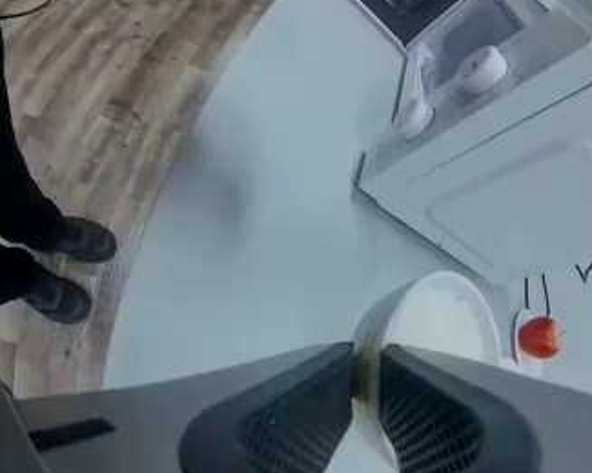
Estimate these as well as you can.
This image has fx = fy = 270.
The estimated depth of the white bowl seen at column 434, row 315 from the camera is 5.3 in.
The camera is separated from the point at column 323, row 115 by 12.3 in.
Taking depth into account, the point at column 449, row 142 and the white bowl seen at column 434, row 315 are 5.4 in apart.
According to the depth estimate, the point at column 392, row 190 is 10.3 in from the camera.
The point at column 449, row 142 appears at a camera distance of 7.3 in.
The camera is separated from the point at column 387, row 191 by 10.5 in.
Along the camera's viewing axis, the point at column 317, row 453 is 3.4 in out.
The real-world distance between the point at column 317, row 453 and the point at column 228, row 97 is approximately 11.1 in.
